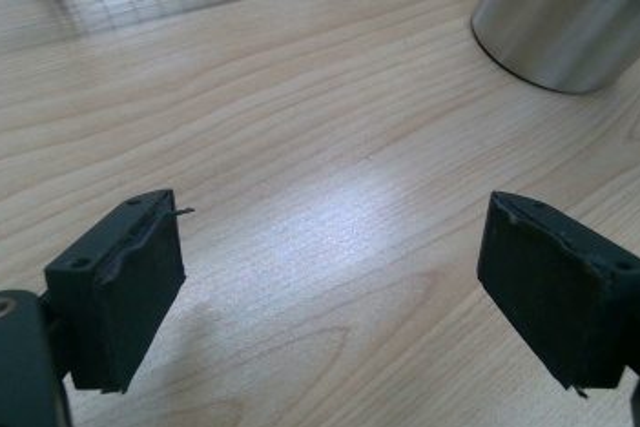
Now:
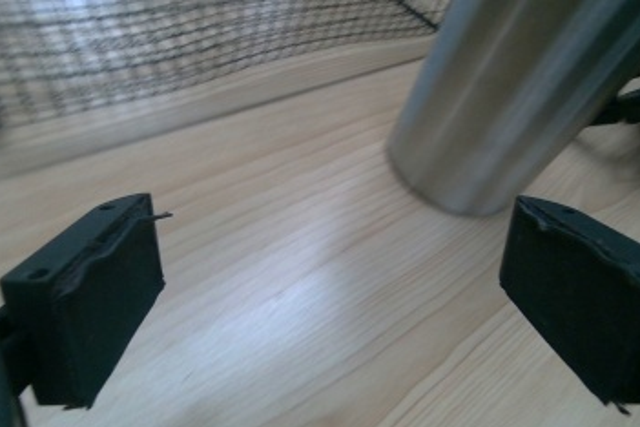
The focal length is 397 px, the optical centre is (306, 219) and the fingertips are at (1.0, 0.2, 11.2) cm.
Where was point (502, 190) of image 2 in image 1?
[603, 66]
